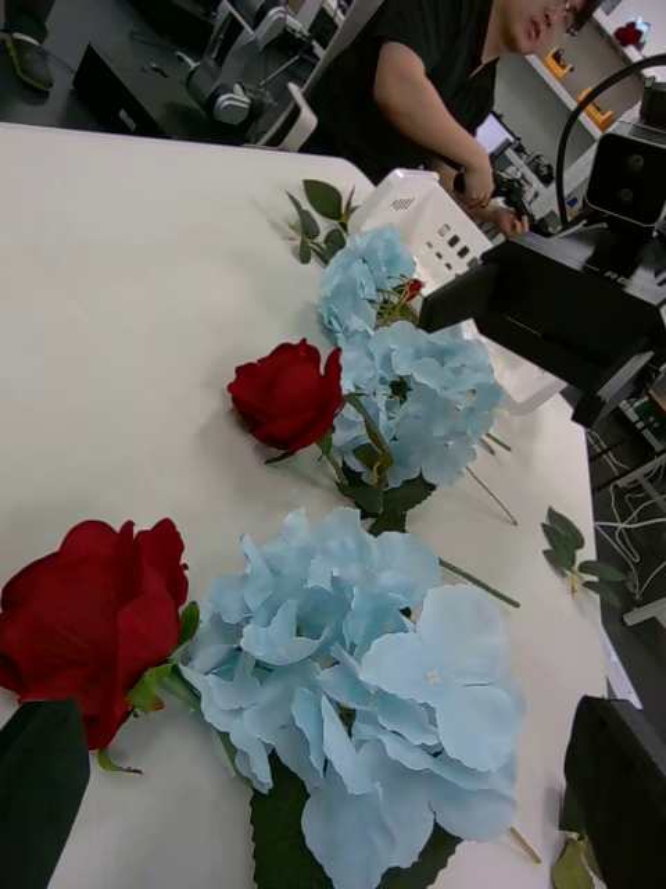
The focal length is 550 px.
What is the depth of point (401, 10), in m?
1.120
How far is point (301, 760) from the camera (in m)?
0.207
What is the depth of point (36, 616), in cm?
18.5
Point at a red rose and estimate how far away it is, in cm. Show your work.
Position in the image: (93, 618)
Endpoints: (29, 565), (165, 659)
Size in the image = sqrt((165 - 29)^2 + (659 - 565)^2) = 165 px
Actual size ≈ 6.1 cm
Depth = focal length * actual size / size in the image = 550 * 6.1 / 165 = 20.3 cm
